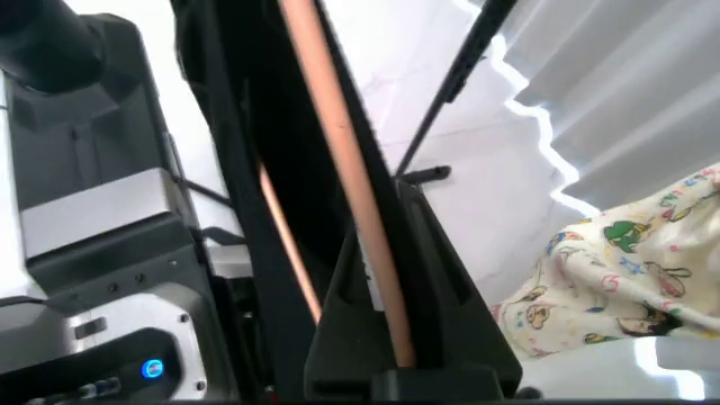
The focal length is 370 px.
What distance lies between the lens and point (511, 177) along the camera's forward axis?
50.22 inches

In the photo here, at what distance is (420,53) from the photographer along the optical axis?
1.426 m

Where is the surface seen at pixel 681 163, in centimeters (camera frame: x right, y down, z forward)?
(84.3, -9.8, 93.2)

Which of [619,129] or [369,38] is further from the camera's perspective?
[369,38]

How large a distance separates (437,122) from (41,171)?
1.182m

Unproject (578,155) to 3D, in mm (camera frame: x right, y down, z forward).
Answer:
(754, -156, 1226)

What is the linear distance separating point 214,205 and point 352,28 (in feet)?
2.874

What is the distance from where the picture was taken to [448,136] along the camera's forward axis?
1314mm

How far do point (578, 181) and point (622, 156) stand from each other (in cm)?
16.9

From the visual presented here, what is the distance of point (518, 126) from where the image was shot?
4.428 ft

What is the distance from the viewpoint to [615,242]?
0.422 metres

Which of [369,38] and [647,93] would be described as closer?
[647,93]

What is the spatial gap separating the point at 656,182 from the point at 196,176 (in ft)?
4.363

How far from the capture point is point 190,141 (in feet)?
3.715

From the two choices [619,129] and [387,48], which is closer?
[619,129]

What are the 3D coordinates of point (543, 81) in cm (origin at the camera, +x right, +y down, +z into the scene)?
(66.3, -42.6, 128.1)

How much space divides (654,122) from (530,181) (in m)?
0.388

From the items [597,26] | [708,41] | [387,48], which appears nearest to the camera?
[708,41]

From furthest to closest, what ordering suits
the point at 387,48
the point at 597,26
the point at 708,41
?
the point at 387,48, the point at 597,26, the point at 708,41

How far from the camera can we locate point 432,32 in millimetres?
1471

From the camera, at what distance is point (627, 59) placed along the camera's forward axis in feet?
3.308

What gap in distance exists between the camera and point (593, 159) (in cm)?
117.4

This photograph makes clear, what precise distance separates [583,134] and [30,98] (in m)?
1.359
